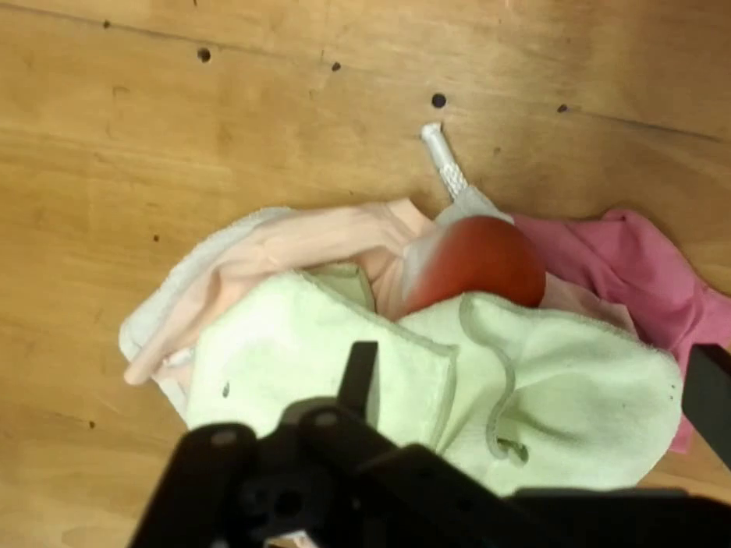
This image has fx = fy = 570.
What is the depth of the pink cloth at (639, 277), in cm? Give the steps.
True span ≈ 13.5 cm
Edges: (566, 222), (728, 344)
Apparent span = sqrt((728 - 566)^2 + (344 - 222)^2) = 203 px
Distance = focal length * true span / apparent span = 570 * 13.5 / 203 = 37.9 cm
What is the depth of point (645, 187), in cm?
36.2
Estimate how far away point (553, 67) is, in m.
0.354
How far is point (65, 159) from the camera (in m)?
0.413
